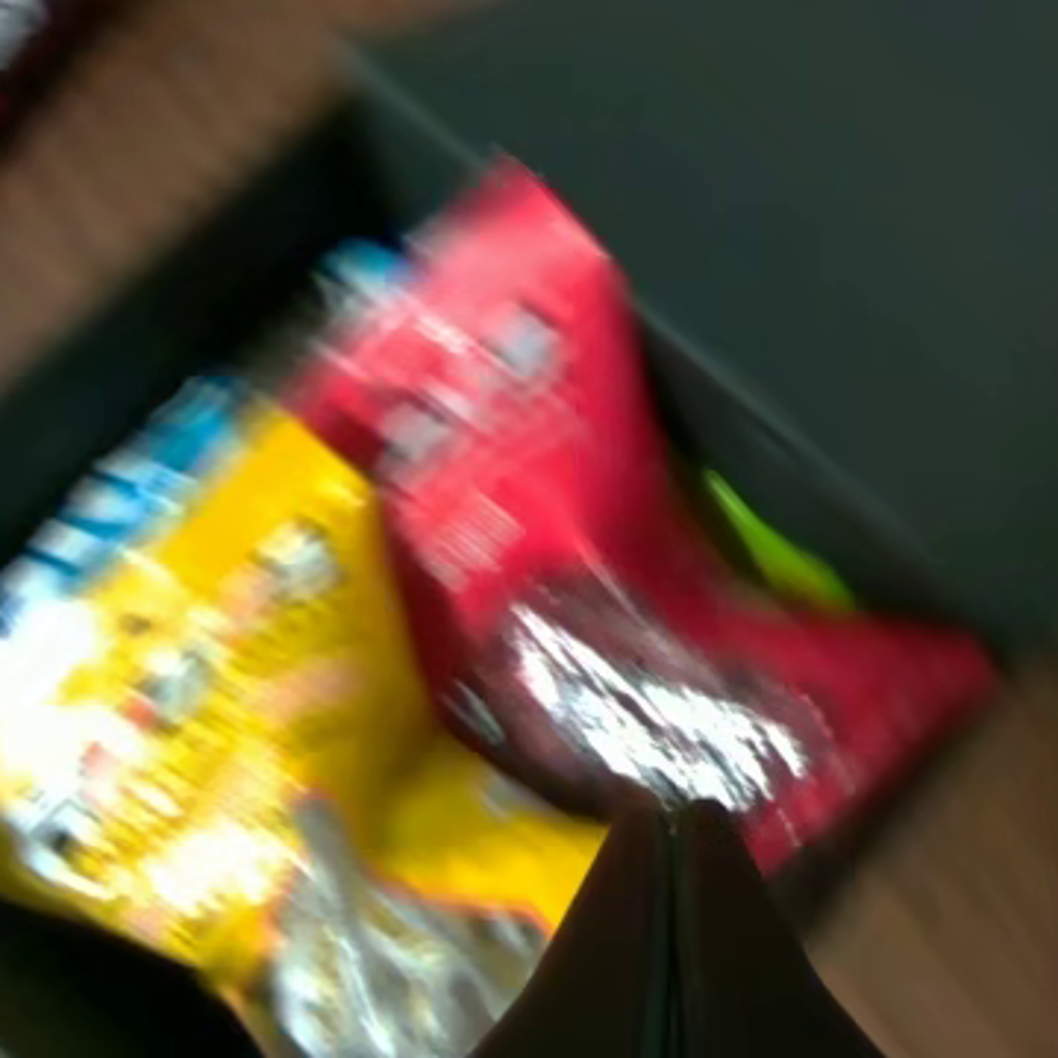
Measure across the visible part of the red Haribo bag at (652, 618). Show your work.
Real span ≈ 13.2 cm
Endpoints: (370, 318), (841, 819)
Apparent span = √((841 − 370)² + (819 − 318)²) = 688 px
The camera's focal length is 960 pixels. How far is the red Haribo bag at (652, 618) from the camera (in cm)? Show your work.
Depth = focal length × real span ÷ apparent span = 960 × 13.2 ÷ 688 = 18.4 cm
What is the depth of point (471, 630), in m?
0.19
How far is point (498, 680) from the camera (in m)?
0.19
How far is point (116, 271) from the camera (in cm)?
27.1
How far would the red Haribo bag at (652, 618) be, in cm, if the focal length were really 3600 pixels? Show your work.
Depth = focal length × real span ÷ apparent span = 3600 × 13.2 ÷ 688 = 69.1 cm
